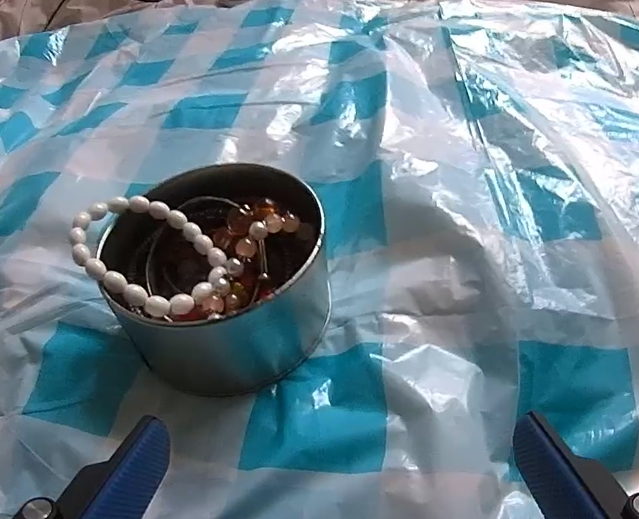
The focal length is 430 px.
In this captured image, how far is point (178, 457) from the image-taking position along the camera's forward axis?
0.462 ft

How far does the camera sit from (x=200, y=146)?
27.6 cm

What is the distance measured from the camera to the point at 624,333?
0.147 metres

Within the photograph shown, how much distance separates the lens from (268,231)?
17.8cm

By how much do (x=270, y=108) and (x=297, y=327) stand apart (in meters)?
0.199

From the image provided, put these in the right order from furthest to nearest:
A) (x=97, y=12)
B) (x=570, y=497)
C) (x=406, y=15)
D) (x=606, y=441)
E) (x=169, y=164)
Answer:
(x=97, y=12) → (x=406, y=15) → (x=169, y=164) → (x=606, y=441) → (x=570, y=497)

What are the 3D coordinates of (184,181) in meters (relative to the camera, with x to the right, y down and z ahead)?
(-0.066, -0.039, 0.198)

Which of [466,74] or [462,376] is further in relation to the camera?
[466,74]

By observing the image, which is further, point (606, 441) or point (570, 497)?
point (606, 441)

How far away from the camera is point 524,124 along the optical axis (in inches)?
9.54

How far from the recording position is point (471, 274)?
0.173 meters

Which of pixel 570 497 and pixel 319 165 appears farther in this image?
pixel 319 165

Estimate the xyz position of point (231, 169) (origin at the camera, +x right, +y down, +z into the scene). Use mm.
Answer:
(-43, -44, 200)

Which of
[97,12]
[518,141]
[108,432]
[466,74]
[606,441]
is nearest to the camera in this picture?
[606,441]

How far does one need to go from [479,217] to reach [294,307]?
0.324ft

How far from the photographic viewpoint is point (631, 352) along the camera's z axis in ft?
0.464

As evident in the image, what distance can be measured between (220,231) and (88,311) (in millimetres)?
81

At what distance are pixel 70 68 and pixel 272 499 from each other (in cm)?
55.9

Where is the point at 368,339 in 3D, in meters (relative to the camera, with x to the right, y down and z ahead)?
(0.019, 0.032, 0.166)

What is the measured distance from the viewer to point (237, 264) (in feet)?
0.556

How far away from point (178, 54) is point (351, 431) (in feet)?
1.394

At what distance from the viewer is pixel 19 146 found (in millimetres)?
313
